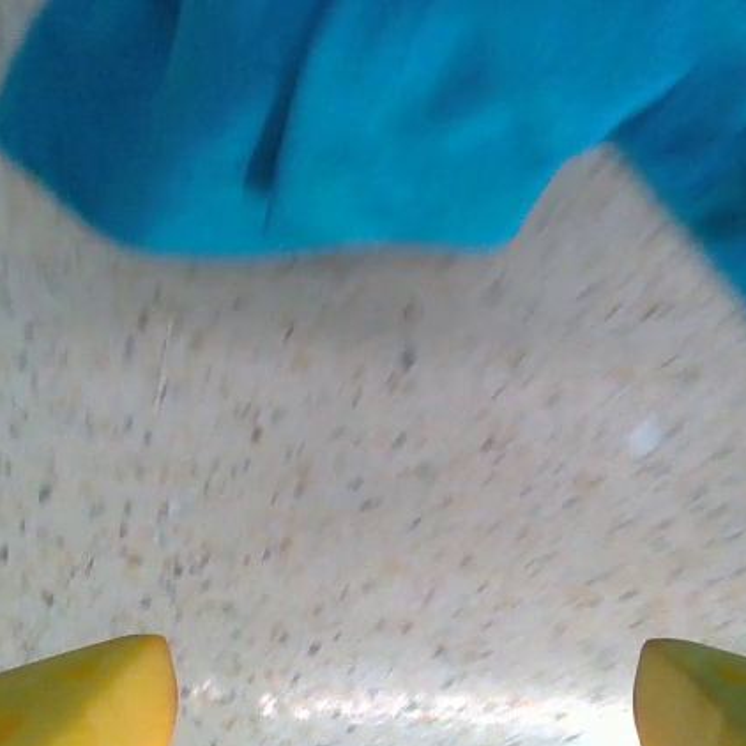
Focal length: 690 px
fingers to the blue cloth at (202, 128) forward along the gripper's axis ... 7.4 cm
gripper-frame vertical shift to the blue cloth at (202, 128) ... up 6.4 cm
